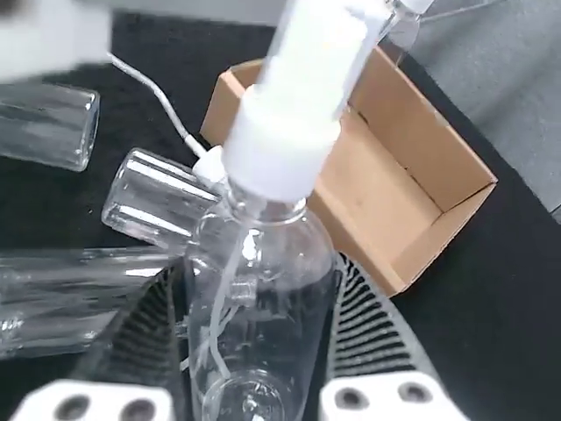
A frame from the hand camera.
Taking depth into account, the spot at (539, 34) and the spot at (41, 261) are 57.6 centimeters apart.
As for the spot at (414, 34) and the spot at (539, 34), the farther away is the spot at (539, 34).
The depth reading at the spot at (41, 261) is 18.1 centimeters.
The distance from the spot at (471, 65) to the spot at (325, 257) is 53.6 centimeters.
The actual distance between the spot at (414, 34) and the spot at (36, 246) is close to 26.9 centimeters.
